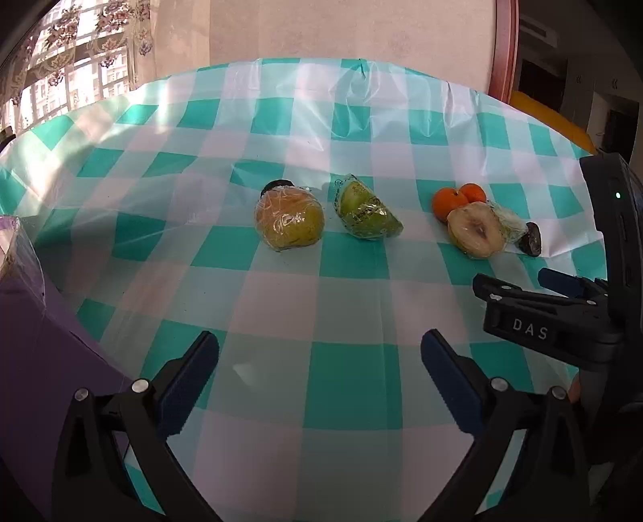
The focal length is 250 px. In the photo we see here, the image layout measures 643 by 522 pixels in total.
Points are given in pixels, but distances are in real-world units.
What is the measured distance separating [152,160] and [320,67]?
0.830 feet

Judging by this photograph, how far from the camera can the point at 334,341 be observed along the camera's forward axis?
154 mm

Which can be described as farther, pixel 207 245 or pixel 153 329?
pixel 207 245

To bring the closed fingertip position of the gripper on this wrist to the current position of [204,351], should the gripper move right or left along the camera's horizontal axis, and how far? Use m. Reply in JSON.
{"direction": "left", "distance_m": 0.048}

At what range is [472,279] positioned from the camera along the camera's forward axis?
19.5 centimetres

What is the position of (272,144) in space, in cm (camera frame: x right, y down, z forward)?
(-6.5, -15.9, 30.0)

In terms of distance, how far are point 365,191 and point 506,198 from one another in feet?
0.762

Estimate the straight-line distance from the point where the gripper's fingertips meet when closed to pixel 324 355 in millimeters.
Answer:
28

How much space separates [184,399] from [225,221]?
0.658ft

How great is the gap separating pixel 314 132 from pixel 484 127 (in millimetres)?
254

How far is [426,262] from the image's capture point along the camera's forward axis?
209 mm

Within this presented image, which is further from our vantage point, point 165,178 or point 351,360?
point 165,178

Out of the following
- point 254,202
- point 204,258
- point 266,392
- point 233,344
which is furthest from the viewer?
point 254,202

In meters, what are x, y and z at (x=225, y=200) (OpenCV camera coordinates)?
(-0.102, -0.067, 0.247)

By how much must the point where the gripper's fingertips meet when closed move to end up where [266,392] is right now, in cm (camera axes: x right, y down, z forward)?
(-3.1, 4.0, -0.3)

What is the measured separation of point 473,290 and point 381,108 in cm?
26.8

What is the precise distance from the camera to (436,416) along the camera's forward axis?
0.378 ft

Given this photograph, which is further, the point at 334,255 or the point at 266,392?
the point at 334,255

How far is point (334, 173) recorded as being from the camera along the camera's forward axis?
303 millimetres

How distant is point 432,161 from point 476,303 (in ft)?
0.691

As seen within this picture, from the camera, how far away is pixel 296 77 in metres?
0.269

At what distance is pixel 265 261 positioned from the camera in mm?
204

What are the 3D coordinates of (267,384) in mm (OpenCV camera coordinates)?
(-31, 71, 131)

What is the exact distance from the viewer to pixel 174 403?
0.206ft

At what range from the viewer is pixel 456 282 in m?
0.192

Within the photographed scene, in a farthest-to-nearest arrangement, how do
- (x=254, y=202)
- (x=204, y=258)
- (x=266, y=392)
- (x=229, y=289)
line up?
(x=254, y=202)
(x=204, y=258)
(x=229, y=289)
(x=266, y=392)

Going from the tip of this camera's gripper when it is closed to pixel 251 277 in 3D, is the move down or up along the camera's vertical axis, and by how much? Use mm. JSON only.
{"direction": "up", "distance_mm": 24}
